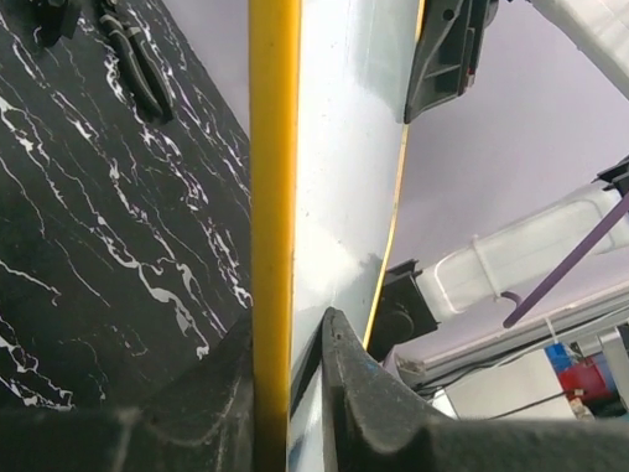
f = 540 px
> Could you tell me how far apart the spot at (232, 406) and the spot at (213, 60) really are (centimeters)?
The distance is about 74.0 cm.
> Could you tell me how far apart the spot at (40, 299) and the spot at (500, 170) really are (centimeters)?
The distance is about 65.7 cm.
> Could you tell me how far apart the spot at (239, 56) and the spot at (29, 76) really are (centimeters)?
The distance is about 40.9 cm.
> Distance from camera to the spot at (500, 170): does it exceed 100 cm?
Nope
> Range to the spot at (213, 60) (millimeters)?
Estimated at 755 mm.
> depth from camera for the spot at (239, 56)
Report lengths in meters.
It's about 0.752 m away.
